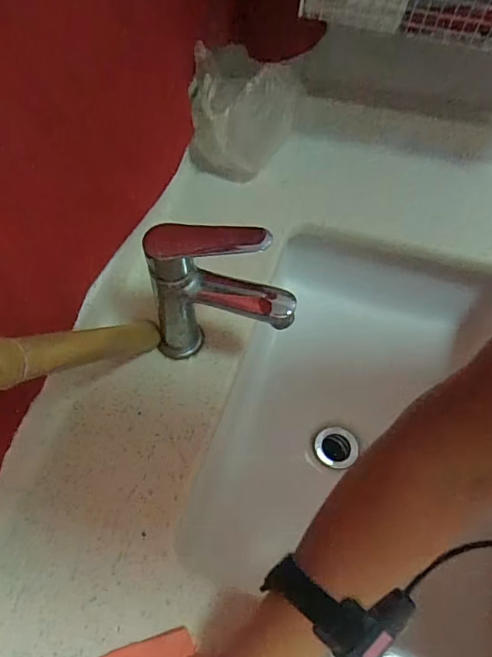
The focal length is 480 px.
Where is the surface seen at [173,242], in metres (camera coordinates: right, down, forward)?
(-0.065, -0.073, 0.426)

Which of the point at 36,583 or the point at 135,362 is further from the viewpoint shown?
the point at 135,362

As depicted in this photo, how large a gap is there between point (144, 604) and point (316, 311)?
0.484m

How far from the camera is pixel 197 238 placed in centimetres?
43.0

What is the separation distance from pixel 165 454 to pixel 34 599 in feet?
0.585

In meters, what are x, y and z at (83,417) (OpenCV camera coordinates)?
(-0.175, 0.096, 0.488)

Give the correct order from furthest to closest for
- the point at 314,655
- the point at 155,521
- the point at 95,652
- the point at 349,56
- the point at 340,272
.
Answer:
the point at 340,272 > the point at 349,56 > the point at 155,521 > the point at 95,652 > the point at 314,655

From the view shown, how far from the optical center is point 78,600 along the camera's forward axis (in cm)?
38.9

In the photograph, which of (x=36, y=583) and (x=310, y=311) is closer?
(x=36, y=583)

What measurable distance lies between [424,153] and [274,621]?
25.48 inches

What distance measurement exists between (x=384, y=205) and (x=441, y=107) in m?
0.135

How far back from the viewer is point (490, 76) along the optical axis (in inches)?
25.28

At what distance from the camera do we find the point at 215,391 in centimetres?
51.6

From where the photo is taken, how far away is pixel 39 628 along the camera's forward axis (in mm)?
374

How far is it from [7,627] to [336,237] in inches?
22.92

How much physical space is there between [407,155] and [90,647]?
0.723 meters

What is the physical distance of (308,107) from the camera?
68.5cm

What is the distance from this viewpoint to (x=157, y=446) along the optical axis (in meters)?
0.479

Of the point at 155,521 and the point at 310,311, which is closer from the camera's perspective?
the point at 155,521

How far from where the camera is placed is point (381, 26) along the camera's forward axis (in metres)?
0.553

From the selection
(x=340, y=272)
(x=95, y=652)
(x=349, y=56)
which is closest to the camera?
(x=95, y=652)

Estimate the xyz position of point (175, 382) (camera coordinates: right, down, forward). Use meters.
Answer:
(-0.080, 0.061, 0.517)

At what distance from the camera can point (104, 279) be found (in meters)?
0.532
